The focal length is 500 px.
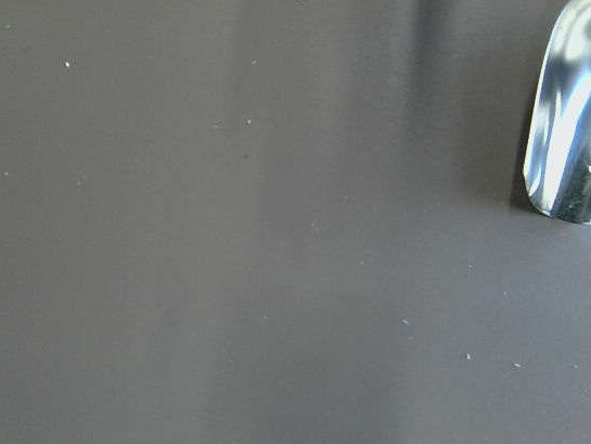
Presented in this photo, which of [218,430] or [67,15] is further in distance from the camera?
[67,15]

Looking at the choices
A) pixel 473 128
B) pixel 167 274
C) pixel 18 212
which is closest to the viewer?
pixel 473 128

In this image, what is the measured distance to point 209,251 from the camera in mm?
338

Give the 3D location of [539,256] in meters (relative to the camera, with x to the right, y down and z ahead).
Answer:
(0.150, 0.021, 0.303)

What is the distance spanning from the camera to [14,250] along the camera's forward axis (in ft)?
1.187

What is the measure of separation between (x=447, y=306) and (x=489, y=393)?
57 mm

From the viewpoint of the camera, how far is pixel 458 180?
0.316 m

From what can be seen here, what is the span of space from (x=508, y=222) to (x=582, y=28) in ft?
0.392

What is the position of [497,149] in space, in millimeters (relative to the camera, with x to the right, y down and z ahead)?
(128, -46, 314)

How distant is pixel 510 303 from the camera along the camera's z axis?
30.3cm

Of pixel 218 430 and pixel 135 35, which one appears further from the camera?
pixel 135 35

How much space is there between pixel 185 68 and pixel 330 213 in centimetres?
14.6

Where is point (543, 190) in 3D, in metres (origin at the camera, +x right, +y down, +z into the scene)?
(0.147, -0.019, 0.291)

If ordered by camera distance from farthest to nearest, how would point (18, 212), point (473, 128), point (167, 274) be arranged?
point (18, 212), point (167, 274), point (473, 128)

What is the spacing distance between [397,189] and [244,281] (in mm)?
117

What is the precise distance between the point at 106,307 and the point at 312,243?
0.147 metres

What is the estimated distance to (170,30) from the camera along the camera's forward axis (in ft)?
1.185

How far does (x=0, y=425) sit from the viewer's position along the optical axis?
0.348 m

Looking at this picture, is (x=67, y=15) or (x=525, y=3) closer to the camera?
(x=525, y=3)

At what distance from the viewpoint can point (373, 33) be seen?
13.24 inches

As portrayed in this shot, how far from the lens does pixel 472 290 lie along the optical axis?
30.7 cm

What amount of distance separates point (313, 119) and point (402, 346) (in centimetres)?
15.8

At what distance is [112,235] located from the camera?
1.151ft
